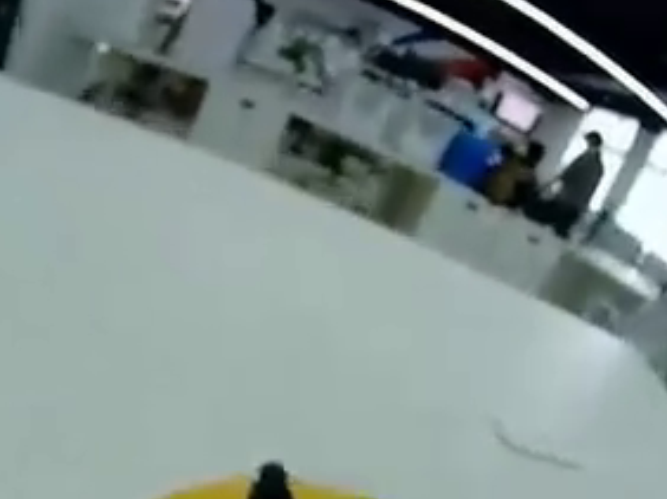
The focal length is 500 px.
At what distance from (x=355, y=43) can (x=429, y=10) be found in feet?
3.630

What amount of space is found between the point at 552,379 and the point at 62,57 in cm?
274.2

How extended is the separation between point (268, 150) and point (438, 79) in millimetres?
4899

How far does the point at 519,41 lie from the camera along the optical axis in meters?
6.287

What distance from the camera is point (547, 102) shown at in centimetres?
664.7

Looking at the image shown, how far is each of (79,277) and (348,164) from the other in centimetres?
440.6

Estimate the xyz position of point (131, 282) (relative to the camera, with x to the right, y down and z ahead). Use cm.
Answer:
(-20.2, 3.3, 47.3)

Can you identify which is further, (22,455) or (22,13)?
(22,13)

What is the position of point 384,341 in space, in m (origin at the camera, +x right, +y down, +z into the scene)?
(0.063, 0.111, 0.605)

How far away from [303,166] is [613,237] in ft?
9.816

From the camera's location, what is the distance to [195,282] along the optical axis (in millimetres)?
530

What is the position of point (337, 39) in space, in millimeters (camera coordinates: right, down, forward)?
(102, -2662, 5985)

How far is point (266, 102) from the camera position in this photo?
7.237ft

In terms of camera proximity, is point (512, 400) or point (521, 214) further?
point (521, 214)

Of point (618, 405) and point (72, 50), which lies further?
point (72, 50)

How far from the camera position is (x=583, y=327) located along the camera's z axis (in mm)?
1127

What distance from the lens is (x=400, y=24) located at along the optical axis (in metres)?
6.310

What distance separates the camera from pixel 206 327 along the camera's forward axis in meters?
0.468

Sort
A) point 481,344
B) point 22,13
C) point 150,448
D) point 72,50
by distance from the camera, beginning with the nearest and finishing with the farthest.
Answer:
1. point 150,448
2. point 481,344
3. point 22,13
4. point 72,50

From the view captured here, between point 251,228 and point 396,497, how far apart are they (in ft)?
1.535

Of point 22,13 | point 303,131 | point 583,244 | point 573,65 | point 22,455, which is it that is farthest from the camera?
point 573,65

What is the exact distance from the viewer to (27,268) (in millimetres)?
406

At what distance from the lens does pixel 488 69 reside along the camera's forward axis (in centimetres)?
647.1
